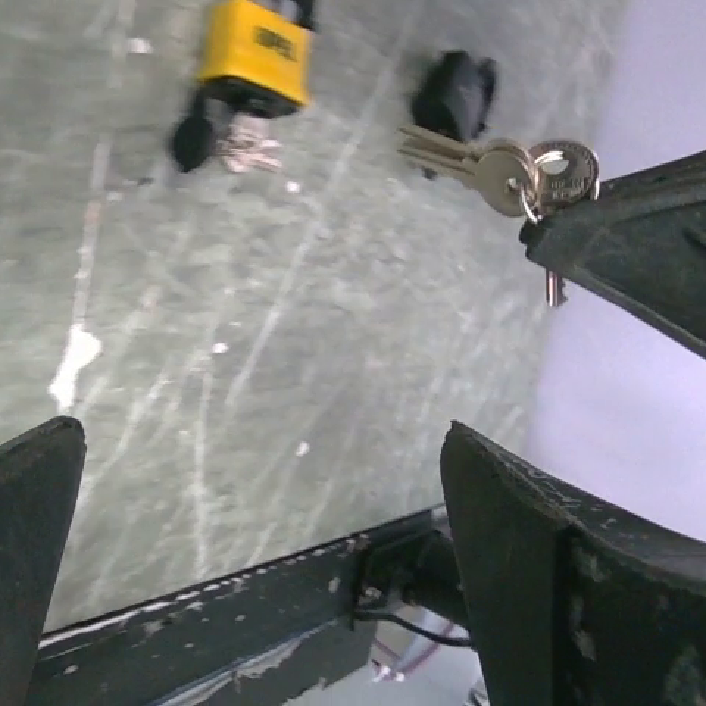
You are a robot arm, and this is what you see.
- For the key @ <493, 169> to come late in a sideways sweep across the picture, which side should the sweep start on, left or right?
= left
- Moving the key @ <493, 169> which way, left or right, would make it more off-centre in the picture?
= right
